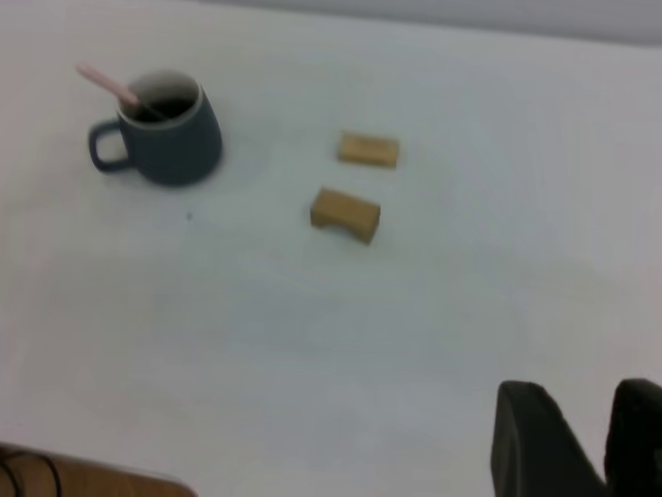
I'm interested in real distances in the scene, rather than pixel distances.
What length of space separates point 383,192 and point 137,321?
0.27 meters

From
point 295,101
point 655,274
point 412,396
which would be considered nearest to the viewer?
point 412,396

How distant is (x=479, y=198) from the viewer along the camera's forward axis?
24.88 inches

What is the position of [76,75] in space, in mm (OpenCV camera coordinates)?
(-287, -206, 730)

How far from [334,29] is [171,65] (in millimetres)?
203

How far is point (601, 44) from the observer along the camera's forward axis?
0.76 meters

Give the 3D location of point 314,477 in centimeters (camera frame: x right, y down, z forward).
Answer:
(-0.8, 17.1, 48.3)

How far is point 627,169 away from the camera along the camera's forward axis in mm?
652

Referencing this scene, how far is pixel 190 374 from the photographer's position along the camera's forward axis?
52.9cm

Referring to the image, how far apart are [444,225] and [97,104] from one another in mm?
404

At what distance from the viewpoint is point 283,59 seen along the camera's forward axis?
74.7 centimetres

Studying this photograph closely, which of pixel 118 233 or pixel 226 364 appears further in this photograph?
pixel 118 233

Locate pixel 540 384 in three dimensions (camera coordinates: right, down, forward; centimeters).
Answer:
(17.8, 10.8, 52.5)

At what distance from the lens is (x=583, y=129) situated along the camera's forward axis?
0.68 m

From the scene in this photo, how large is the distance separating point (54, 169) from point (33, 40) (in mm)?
215

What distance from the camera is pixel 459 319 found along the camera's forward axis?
0.56m

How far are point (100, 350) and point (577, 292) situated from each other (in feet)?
1.39

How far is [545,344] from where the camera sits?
0.55 metres

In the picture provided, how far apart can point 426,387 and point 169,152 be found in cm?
31.9

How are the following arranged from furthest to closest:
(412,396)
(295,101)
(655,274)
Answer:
(295,101) > (655,274) > (412,396)

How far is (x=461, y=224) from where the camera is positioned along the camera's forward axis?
615 mm

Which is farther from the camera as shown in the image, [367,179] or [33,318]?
[367,179]
